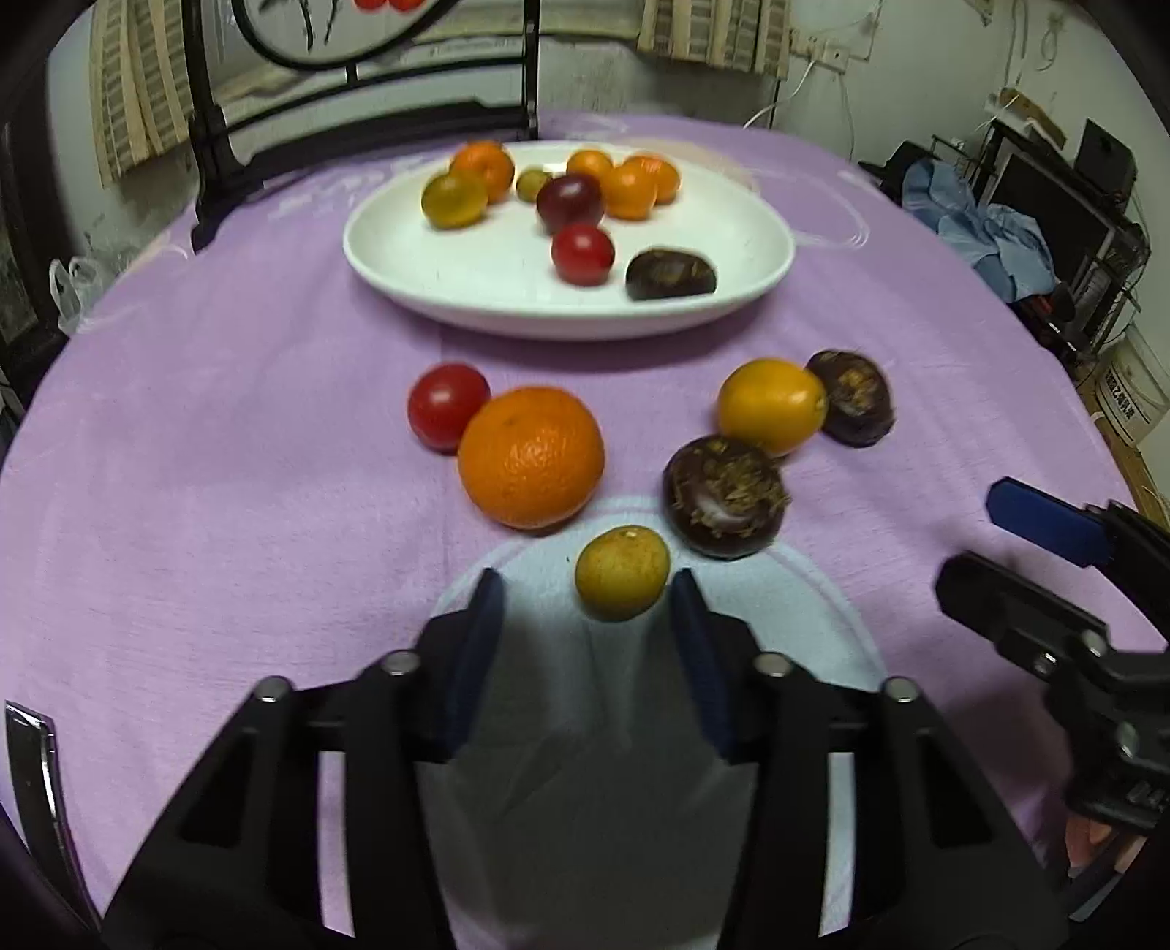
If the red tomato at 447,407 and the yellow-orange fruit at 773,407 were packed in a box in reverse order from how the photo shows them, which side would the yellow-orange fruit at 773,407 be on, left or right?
left
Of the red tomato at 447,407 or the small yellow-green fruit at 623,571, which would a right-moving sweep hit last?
the small yellow-green fruit
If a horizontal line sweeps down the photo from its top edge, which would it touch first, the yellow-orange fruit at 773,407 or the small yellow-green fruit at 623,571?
the yellow-orange fruit
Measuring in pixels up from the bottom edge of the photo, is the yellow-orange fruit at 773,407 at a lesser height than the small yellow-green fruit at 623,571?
no
